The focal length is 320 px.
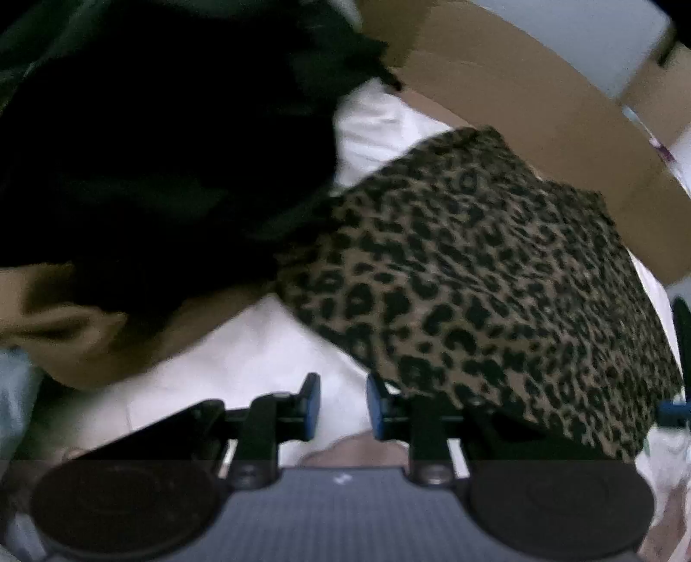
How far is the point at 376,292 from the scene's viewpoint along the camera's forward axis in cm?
21.3

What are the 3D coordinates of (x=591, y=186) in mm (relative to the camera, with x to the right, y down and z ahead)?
(449, -213, 425)

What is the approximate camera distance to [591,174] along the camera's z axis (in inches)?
16.12

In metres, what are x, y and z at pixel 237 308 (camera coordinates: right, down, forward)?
(-0.065, 0.003, 0.188)

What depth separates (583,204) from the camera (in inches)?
14.43

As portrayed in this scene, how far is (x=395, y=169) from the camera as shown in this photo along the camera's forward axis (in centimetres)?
26.6

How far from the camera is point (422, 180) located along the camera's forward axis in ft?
0.924

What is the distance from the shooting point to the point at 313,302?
0.653 ft

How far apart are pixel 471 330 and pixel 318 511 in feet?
0.647

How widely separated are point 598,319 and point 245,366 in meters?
0.352

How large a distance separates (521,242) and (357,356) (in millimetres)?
219

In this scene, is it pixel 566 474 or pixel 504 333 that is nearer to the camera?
pixel 566 474

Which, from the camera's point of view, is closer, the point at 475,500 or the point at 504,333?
the point at 475,500

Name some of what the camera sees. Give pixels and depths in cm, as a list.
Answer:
- leopard-print garment (483,276): 25.9 cm

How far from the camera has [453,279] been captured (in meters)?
0.238

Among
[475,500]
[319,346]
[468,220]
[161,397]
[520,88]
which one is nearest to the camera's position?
[475,500]

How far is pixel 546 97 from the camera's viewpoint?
0.369 metres

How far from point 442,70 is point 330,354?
1.737ft
